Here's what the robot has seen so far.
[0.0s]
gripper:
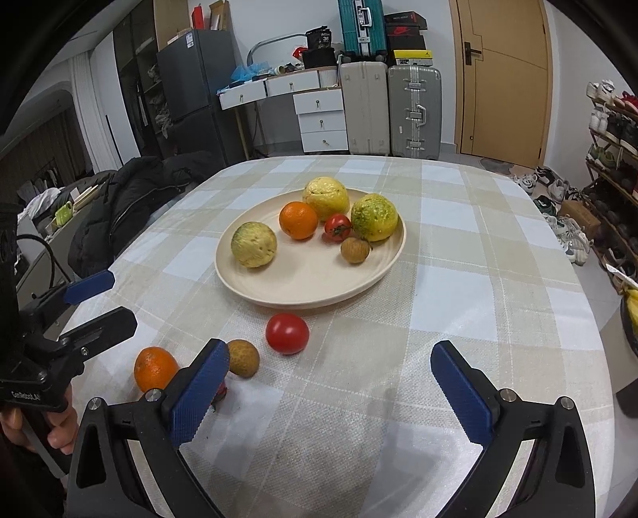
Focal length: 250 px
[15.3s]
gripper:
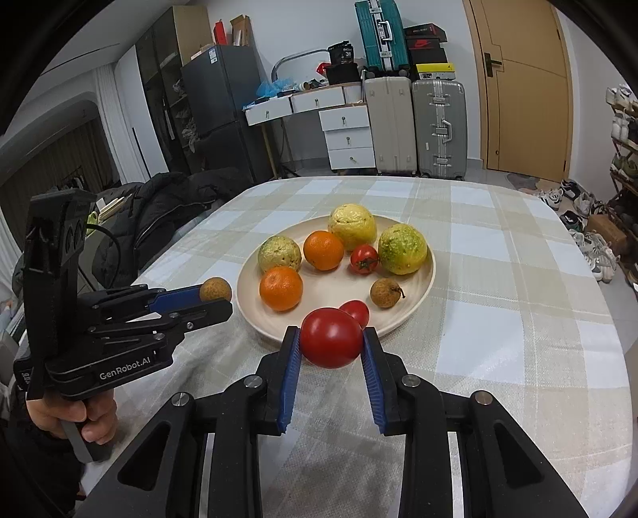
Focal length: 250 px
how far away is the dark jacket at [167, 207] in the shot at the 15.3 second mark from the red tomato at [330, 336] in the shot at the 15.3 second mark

The Euclidean distance from the red tomato at [330, 336] in the shot at the 15.3 second mark to the dark jacket at [167, 207] in the shot at the 15.3 second mark measures 31.0 inches.

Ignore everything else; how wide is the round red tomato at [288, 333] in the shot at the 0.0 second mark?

The true width of the round red tomato at [288, 333] in the shot at the 0.0 second mark is 1.2 inches.

